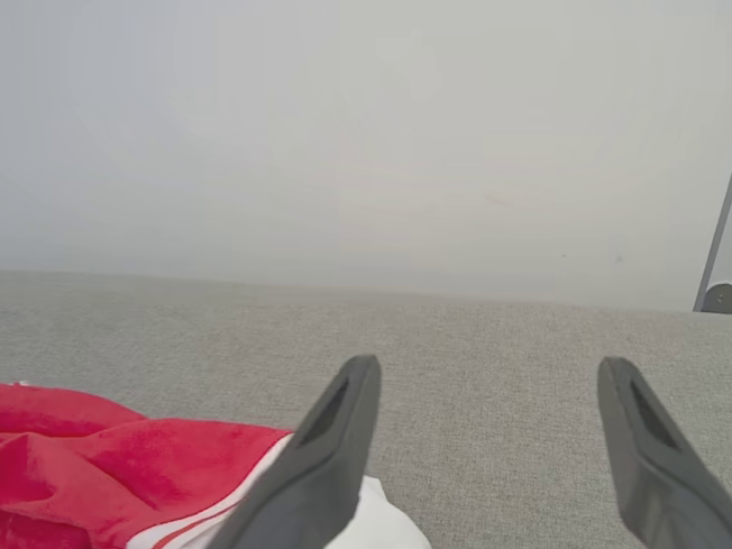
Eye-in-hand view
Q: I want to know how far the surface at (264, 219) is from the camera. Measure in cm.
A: Roughly 68.0 cm.
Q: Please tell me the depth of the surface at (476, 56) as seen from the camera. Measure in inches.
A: Roughly 20.7 in.
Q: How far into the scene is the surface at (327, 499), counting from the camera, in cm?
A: Roughly 8.6 cm.
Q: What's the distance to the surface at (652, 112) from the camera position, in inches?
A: Roughly 19.9 in.
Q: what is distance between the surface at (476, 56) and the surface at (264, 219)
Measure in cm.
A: Roughly 30.4 cm.
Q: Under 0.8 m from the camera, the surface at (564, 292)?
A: Yes.
